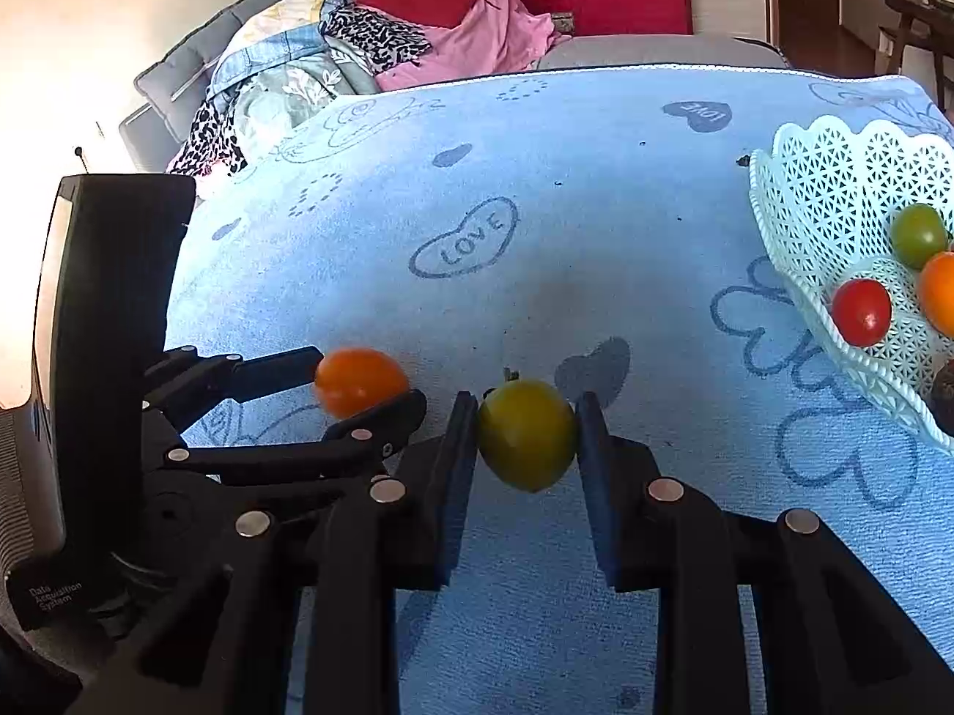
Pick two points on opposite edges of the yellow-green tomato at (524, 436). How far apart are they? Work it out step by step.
Physical size ≈ 3.0 cm
Edges: (507, 485), (545, 382)
Size in pixels = √((545 - 507)² + (485 - 382)²) = 110 px
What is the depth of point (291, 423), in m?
0.198
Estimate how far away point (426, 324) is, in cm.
22.9
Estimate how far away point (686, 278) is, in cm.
21.5
